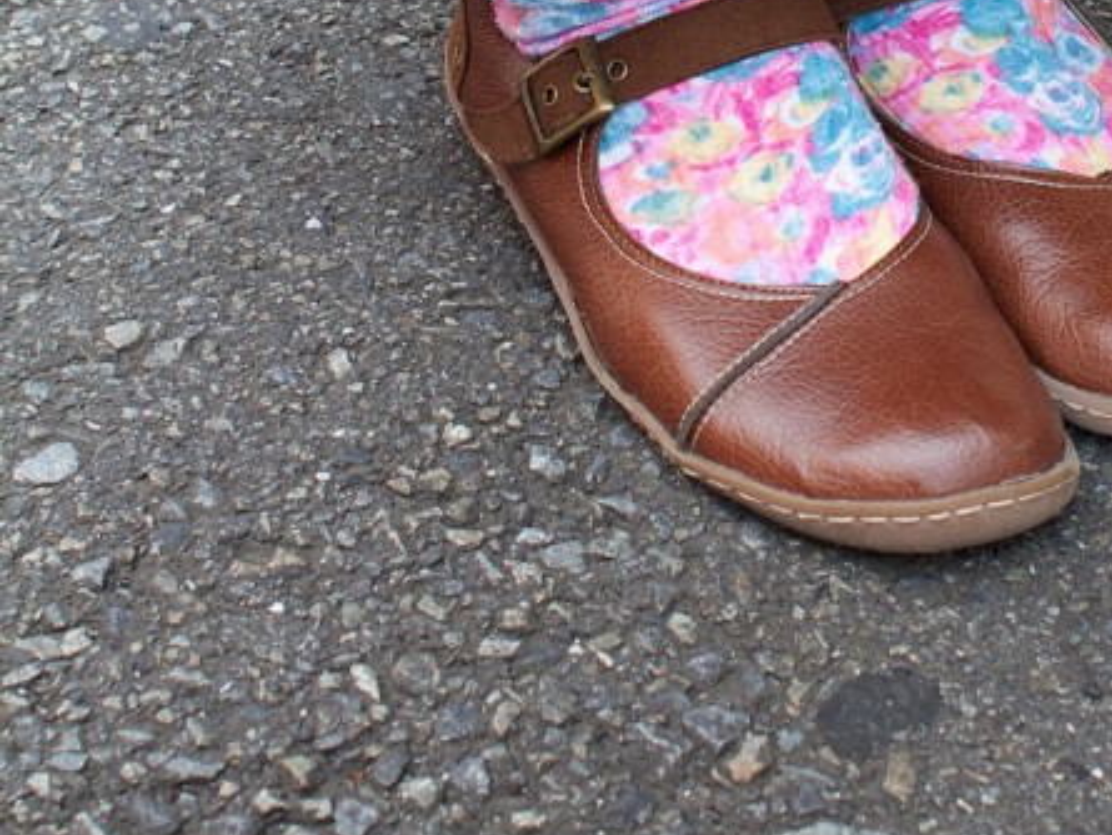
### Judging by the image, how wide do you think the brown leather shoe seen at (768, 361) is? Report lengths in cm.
I'd estimate 9.1 cm.

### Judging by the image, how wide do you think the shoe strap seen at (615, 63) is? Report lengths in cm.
I'd estimate 1.8 cm.

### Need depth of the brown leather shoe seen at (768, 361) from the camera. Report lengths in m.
I'd say 0.798 m.

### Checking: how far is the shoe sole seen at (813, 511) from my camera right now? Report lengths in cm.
78.0 cm from the camera.

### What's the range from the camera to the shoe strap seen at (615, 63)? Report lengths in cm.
84.0 cm.

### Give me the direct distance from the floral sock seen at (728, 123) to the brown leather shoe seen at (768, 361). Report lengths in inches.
Roughly 2.8 in in a straight line.

